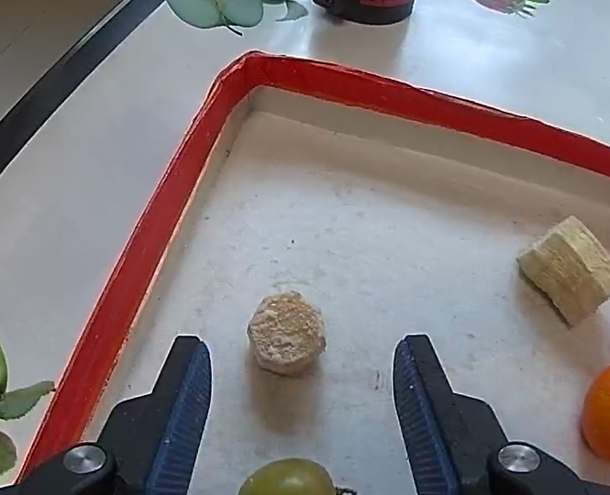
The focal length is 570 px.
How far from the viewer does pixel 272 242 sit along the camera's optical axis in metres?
0.207

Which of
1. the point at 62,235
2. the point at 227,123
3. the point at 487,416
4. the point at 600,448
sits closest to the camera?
the point at 487,416

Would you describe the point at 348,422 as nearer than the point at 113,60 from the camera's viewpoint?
Yes

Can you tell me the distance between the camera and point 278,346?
0.549 ft

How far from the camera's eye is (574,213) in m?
0.228

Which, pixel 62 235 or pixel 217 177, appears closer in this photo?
pixel 62 235

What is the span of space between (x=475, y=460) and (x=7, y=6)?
1854 mm

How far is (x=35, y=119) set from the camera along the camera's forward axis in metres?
0.203

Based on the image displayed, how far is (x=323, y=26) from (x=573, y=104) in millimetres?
143

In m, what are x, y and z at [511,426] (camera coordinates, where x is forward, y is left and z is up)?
(0.176, -0.069, -0.061)

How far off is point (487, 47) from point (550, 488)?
272 mm

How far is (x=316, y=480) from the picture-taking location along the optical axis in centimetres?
14.4

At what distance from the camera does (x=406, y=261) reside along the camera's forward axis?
0.208m

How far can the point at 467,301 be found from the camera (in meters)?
0.201

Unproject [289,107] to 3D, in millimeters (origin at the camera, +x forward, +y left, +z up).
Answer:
(239, 7, 60)

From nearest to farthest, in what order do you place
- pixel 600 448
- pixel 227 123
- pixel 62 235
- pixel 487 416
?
pixel 487 416, pixel 600 448, pixel 62 235, pixel 227 123

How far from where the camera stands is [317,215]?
0.215 m

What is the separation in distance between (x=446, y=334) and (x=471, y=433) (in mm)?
107

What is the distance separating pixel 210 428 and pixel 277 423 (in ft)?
0.068

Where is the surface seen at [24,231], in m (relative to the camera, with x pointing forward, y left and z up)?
(0.182, 0.098, 0.004)

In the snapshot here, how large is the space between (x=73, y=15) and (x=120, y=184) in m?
1.550

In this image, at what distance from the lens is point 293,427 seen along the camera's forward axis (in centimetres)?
17.1

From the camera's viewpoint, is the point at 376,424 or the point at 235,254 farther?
the point at 235,254
